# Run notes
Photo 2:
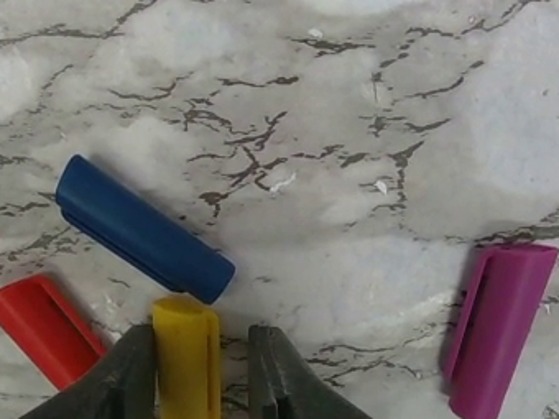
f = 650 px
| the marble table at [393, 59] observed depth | 138 millimeters |
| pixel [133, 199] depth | 135 millimeters |
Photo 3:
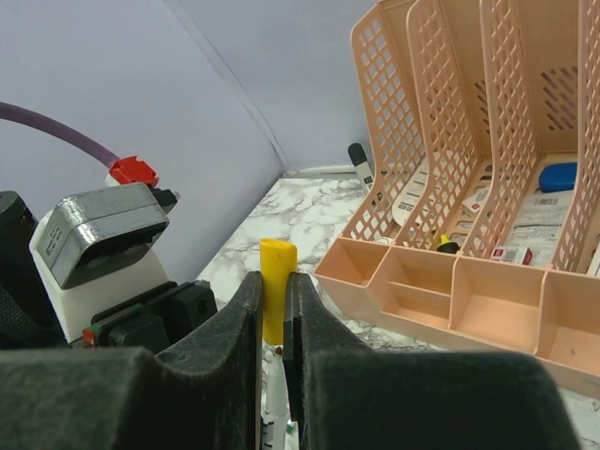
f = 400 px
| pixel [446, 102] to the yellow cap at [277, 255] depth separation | 388 millimeters |
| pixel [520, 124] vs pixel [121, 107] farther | pixel [121, 107] |
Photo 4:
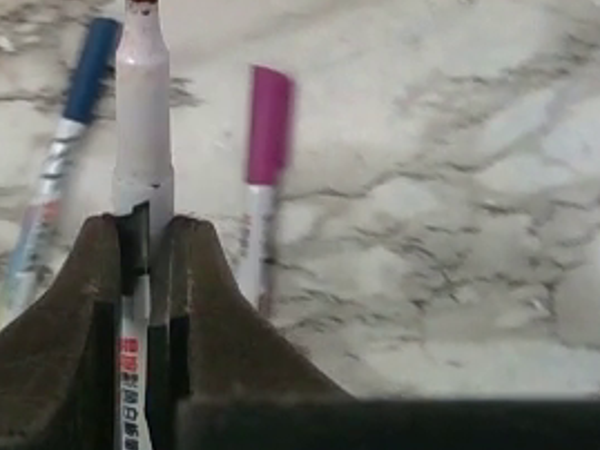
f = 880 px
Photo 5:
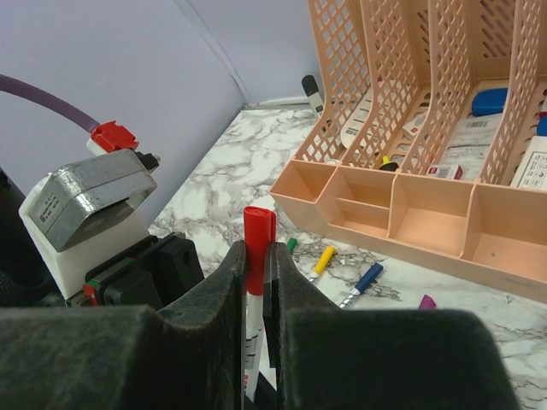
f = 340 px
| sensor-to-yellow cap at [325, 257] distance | 451 millimeters |
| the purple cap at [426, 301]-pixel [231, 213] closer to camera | the purple cap at [426, 301] |
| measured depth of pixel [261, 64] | 756 millimeters |
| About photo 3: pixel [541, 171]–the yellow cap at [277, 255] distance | 525 millimeters |
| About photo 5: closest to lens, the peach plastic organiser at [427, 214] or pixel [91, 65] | the peach plastic organiser at [427, 214] |
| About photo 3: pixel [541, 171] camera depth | 532 millimeters |
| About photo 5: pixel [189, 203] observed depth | 710 millimeters |
